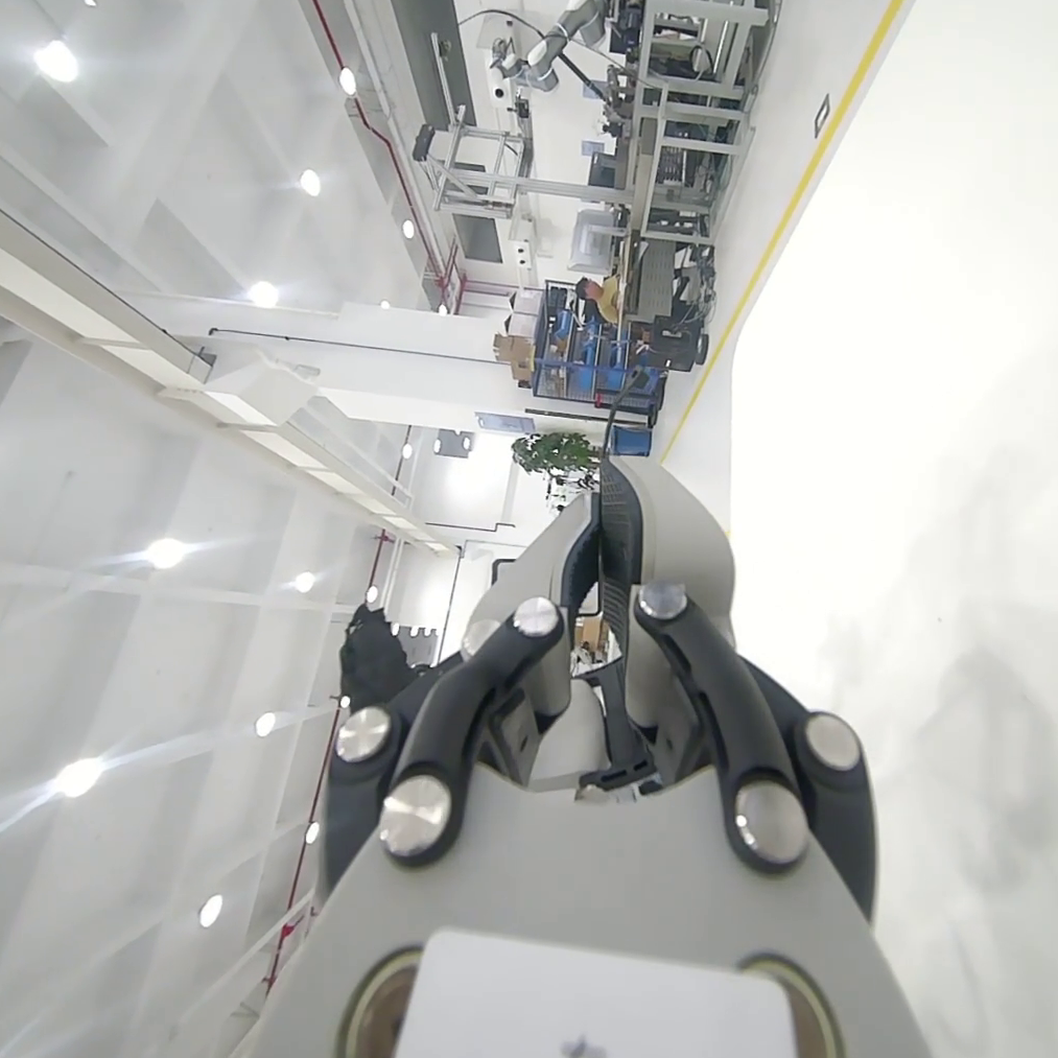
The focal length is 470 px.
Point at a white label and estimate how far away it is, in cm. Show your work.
Pixel: (495, 1004)
Edge pixels: (410, 1002), (786, 1002)
Span in the image = 786 - 410 = 376 px
Actual span ≈ 3.5 cm
Depth = focal length × actual span / span in the image = 470 × 3.5 / 376 = 4.4 cm
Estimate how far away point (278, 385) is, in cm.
446.6
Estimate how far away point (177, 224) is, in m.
3.983
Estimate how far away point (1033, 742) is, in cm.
17.0
